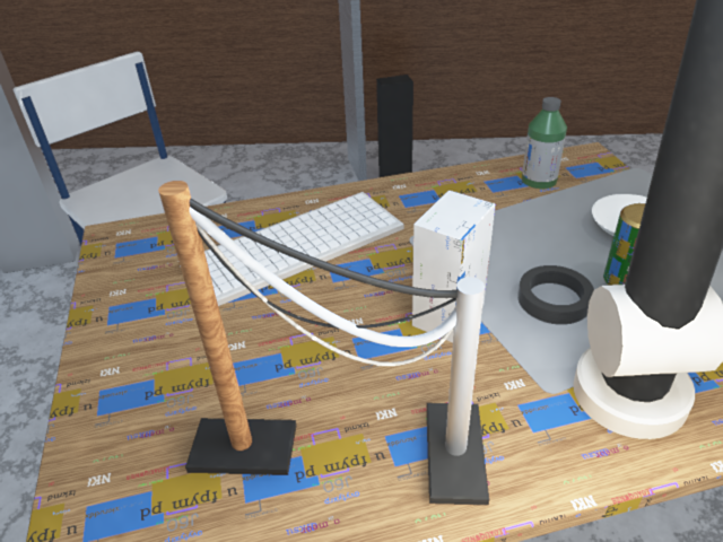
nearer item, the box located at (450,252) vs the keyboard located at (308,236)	the box
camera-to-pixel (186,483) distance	69 centimeters
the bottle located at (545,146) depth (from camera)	109 centimeters
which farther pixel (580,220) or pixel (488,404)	pixel (580,220)
